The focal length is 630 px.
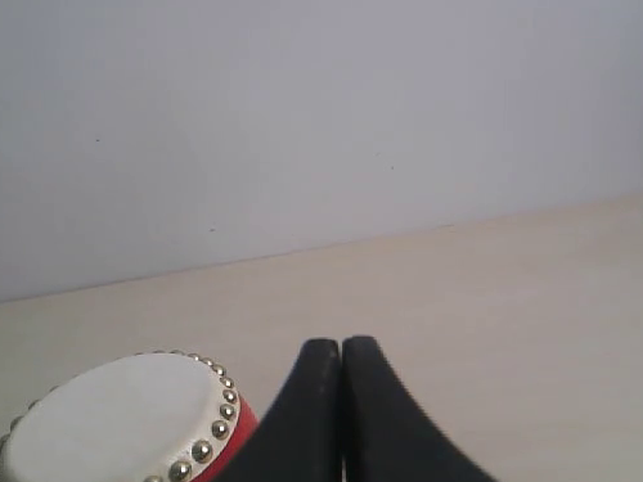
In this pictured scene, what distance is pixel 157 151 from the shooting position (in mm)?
671

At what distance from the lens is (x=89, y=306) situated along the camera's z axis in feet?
2.213

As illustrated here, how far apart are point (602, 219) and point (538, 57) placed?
0.615 ft

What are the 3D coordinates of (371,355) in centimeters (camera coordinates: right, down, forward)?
(0.8, 1.9, 10.9)

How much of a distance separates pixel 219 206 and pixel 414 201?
220 millimetres

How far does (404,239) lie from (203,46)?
0.973ft

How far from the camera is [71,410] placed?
33.1 centimetres

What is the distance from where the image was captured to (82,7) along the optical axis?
1.973 ft

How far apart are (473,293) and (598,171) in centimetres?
25.2

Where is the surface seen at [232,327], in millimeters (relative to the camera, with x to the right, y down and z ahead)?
(-83, 80, 595)

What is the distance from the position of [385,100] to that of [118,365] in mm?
412

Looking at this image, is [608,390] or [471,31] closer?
[608,390]

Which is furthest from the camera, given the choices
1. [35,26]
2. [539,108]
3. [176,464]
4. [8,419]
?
[539,108]

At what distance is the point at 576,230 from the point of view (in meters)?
0.667

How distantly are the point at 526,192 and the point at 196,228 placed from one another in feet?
1.239

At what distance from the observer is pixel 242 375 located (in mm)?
523

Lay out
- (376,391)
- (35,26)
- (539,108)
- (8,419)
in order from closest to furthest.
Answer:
1. (376,391)
2. (8,419)
3. (35,26)
4. (539,108)

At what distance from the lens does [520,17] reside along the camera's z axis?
24.84 inches

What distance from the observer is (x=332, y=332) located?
0.560 meters

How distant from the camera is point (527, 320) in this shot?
0.535 meters

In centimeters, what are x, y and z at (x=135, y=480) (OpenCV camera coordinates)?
(-8.2, 10.5, 28.9)

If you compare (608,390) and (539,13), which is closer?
(608,390)
